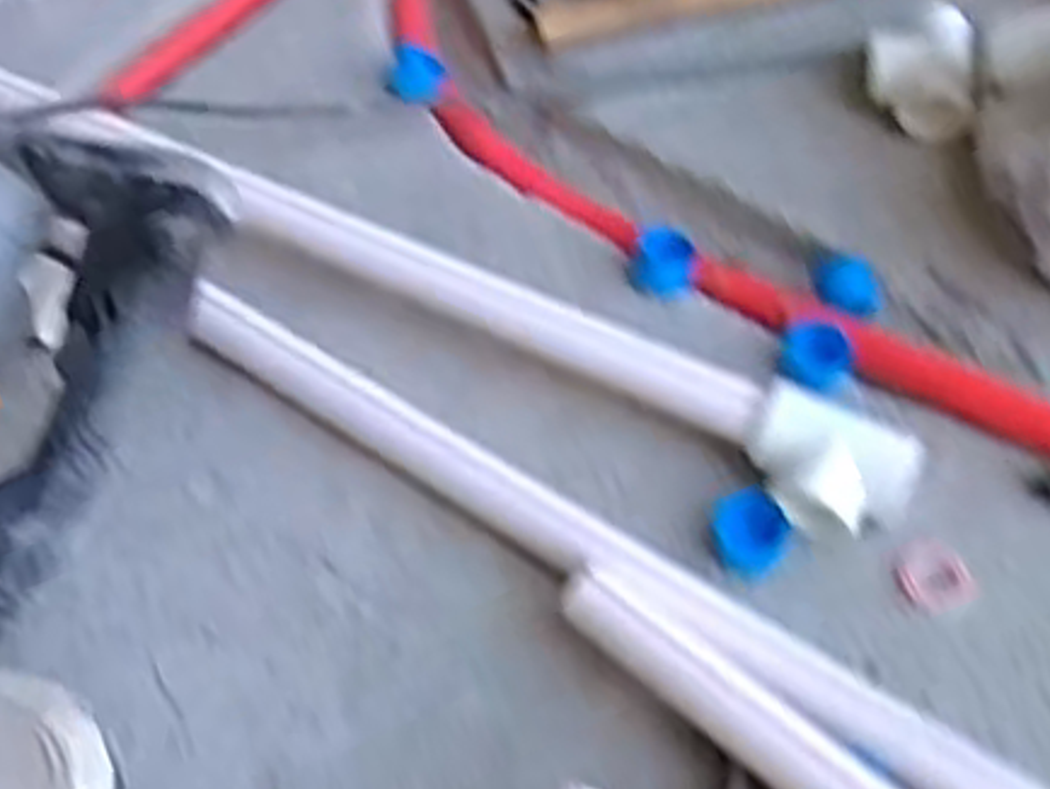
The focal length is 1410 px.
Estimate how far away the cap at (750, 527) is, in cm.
56.5
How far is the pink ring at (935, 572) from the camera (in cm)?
55.7
